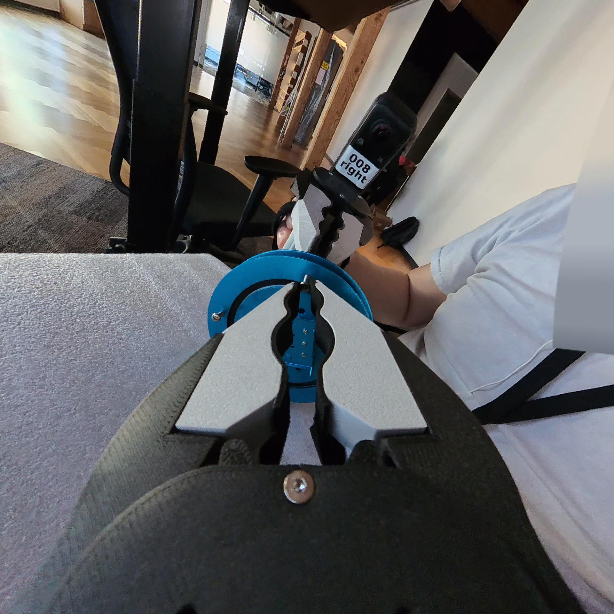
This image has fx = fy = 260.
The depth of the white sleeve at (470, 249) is 34.5 centimeters.
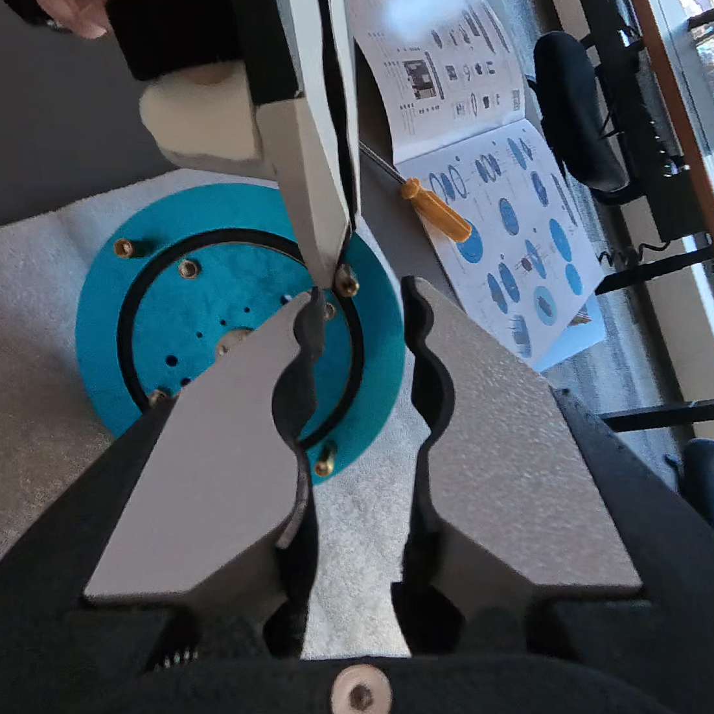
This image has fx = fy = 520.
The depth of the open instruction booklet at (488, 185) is 48.2 centimeters.
